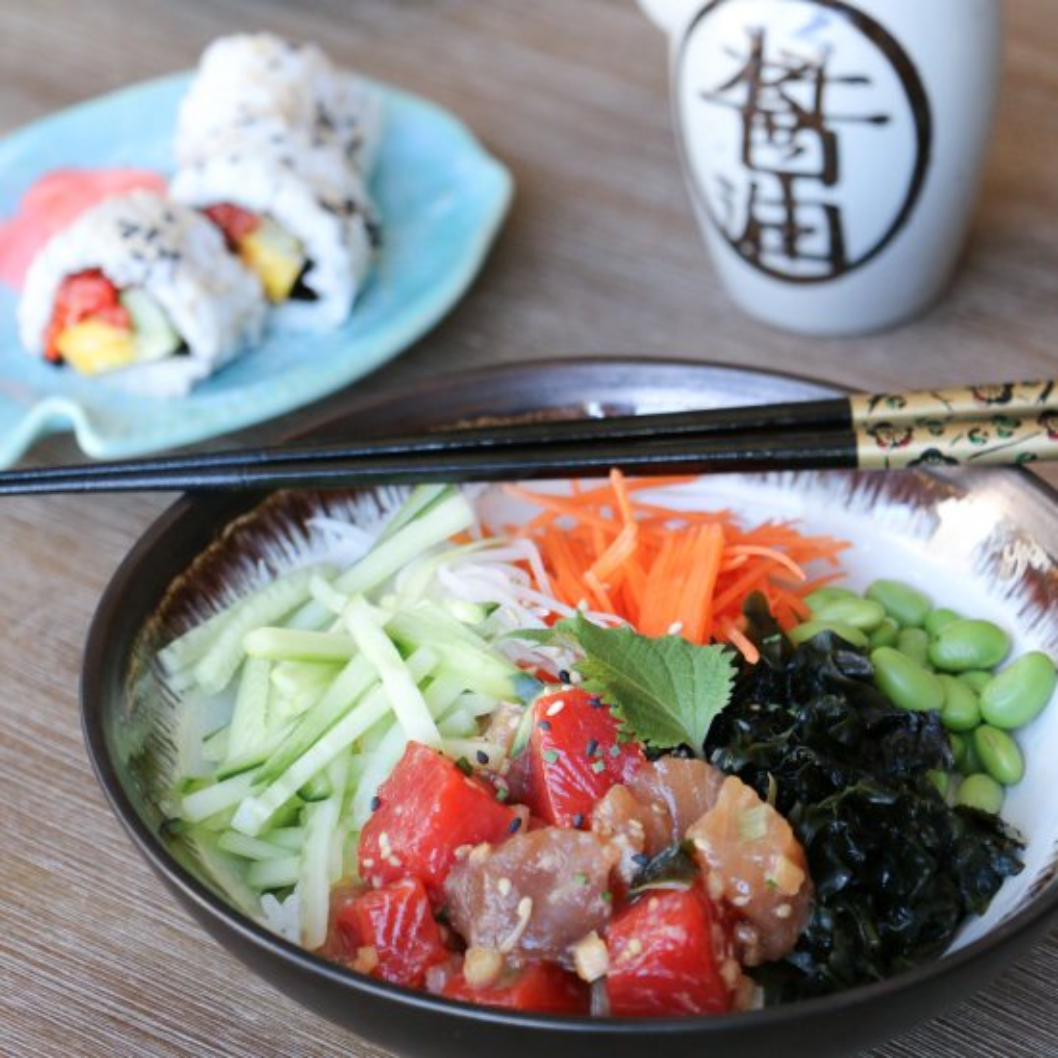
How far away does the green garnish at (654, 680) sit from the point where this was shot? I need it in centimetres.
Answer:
Roughly 44.2 cm.
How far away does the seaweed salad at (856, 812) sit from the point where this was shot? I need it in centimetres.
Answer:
Roughly 43.1 cm.
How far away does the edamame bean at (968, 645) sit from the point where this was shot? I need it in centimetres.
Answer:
Roughly 47.6 cm.
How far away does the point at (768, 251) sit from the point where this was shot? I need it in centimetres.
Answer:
Roughly 61.4 cm.
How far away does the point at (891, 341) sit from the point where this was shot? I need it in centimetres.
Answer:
Roughly 62.9 cm.
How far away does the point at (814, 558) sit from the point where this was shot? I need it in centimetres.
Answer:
Roughly 50.8 cm.
